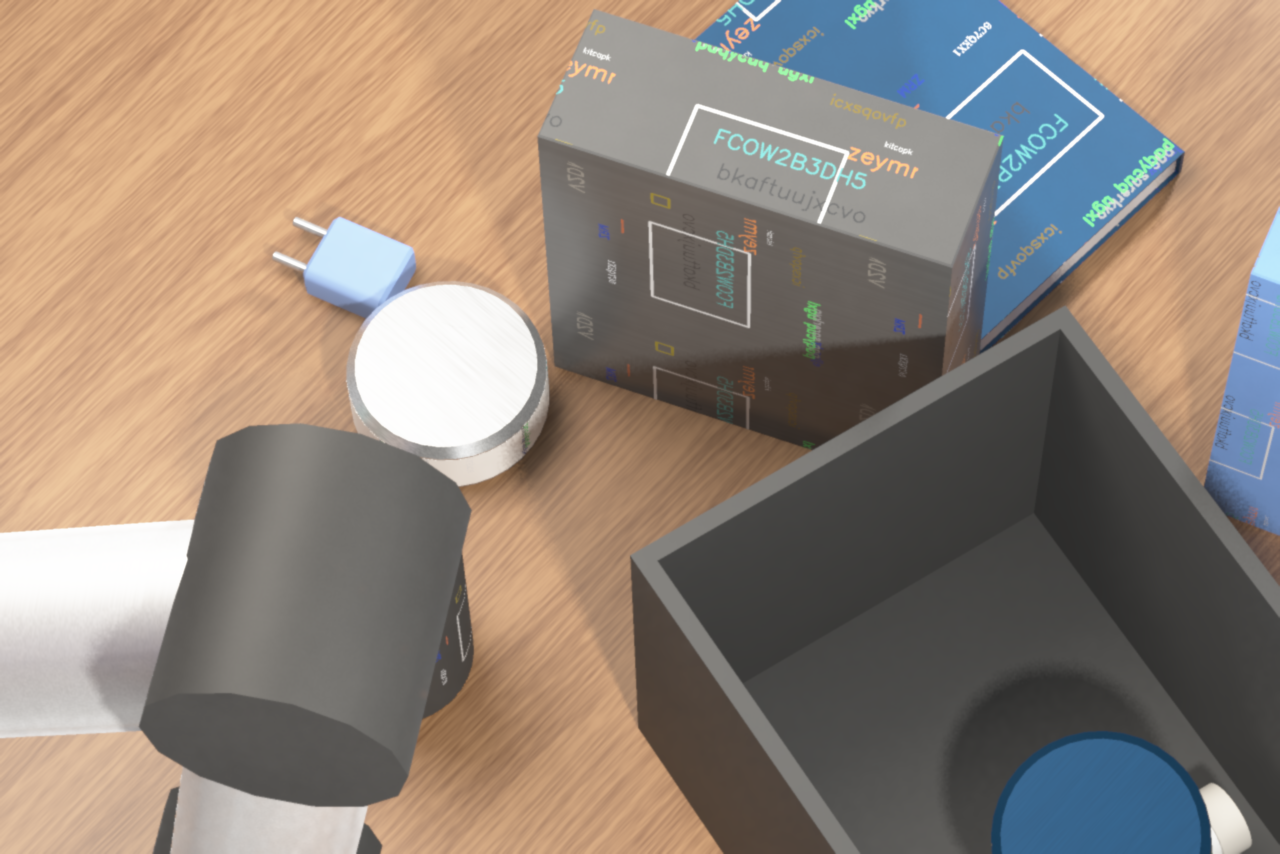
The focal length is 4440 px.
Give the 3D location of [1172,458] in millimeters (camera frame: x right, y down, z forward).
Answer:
(204, 12, 1700)

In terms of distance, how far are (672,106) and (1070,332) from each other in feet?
0.588

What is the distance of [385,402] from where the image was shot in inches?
73.55

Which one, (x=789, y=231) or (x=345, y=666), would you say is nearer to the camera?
(x=345, y=666)

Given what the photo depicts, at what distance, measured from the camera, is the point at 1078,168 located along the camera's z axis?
1.932 meters

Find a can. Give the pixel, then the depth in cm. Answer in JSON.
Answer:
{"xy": [450, 379], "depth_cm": 187.2}

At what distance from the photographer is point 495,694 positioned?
184.6 centimetres

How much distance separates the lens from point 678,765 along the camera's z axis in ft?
5.916

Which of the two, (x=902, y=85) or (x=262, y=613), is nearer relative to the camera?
(x=262, y=613)

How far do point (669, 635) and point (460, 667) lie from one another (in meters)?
0.155

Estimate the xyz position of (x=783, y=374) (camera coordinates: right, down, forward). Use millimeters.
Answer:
(59, -22, 1840)

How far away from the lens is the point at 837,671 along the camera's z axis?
6.051 ft

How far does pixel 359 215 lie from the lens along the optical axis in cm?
194.9

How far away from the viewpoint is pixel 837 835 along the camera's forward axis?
1.634 meters

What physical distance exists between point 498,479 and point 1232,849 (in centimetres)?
35.1

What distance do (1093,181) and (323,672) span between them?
700mm

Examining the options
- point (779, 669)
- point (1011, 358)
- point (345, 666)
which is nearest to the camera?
point (345, 666)

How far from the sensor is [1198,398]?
1.902 metres
